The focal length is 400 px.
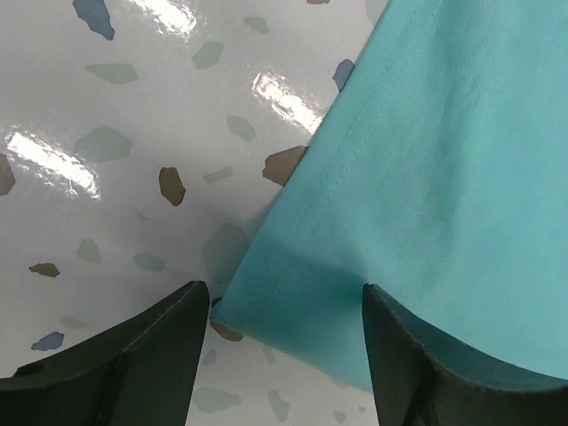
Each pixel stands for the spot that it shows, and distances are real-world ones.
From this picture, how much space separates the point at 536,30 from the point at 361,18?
8.0 cm

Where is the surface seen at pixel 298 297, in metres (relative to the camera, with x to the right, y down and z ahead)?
(0.006, 0.035, 0.164)

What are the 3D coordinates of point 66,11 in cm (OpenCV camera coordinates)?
(-6.5, -6.0, 12.4)

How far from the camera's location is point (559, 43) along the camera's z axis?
6.50 inches

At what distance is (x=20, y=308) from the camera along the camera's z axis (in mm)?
141

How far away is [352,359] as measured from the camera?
17.8 centimetres

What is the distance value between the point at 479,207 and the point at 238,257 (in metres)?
0.110

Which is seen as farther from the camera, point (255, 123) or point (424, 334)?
point (255, 123)

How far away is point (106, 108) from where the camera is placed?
0.133 meters

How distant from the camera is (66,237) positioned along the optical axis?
139 millimetres

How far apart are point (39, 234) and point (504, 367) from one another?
5.56 inches

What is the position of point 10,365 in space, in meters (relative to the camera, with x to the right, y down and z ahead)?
(-0.097, 0.054, 0.144)

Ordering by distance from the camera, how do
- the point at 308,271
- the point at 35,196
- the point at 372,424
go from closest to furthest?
the point at 35,196, the point at 308,271, the point at 372,424

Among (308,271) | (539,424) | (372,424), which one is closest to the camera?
(539,424)

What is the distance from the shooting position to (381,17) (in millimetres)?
146

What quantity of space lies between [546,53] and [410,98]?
6.7cm

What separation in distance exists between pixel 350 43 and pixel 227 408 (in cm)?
15.6

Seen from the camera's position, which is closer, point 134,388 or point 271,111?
point 134,388

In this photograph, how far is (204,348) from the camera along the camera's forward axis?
0.160 metres

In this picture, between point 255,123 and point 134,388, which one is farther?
point 255,123

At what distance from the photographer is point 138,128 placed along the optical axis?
13.6 centimetres

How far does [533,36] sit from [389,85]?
6.9 cm

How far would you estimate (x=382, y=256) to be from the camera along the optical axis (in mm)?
169
